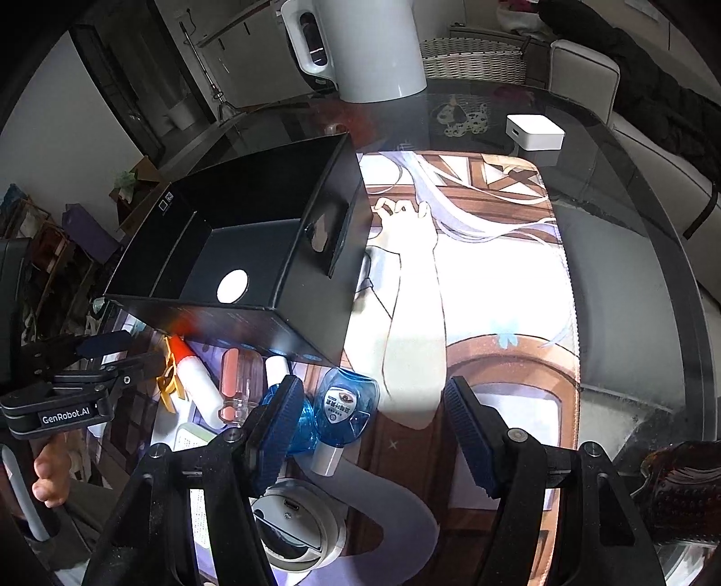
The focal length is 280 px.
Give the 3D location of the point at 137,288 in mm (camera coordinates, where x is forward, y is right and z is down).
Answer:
(164, -192, -20)

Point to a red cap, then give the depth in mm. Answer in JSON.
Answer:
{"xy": [179, 348], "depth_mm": 165}

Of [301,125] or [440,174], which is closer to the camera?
[440,174]

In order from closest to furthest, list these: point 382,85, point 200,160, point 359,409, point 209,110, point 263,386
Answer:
point 359,409 → point 263,386 → point 382,85 → point 200,160 → point 209,110

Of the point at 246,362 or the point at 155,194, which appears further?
the point at 155,194

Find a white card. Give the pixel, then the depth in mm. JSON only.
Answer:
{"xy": [191, 437], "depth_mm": 133}

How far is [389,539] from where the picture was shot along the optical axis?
0.106 meters

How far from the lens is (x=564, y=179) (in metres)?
0.191

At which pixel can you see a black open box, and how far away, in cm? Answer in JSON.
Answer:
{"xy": [252, 252], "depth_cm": 20.7}

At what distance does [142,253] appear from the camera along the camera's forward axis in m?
0.166

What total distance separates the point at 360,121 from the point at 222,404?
348 mm

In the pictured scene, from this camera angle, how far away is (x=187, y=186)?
0.596 feet

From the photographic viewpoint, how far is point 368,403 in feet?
0.415

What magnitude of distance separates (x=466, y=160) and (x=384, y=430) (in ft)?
0.749

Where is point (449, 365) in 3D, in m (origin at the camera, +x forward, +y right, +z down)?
(0.142, 0.041, 0.028)

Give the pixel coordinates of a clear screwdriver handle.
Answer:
(239, 383)

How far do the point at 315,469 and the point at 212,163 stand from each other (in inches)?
20.13

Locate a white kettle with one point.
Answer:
[360, 45]

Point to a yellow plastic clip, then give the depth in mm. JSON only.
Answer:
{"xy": [167, 374], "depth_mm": 167}

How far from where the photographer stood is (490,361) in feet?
0.453

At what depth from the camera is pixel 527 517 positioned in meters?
0.041

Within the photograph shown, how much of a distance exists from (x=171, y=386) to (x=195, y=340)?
4.2 cm

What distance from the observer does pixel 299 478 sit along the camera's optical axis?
0.128 m
